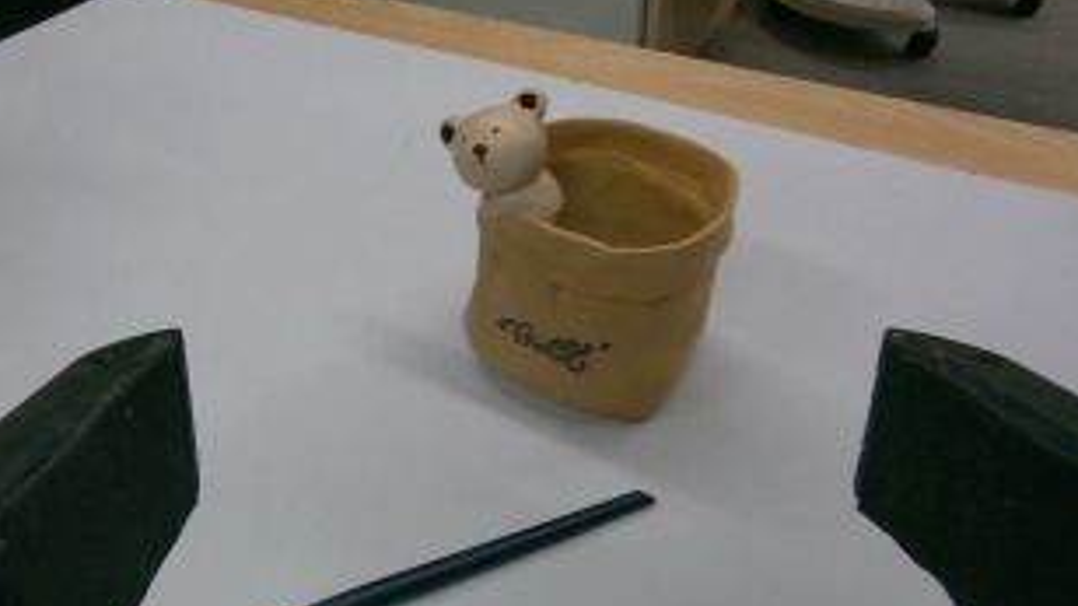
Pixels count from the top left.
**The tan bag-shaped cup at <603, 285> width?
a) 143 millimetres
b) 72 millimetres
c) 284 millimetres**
b

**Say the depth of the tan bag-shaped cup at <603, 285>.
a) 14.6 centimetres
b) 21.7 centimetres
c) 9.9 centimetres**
b

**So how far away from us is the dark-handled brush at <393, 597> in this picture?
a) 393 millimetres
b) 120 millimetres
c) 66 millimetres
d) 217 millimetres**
d

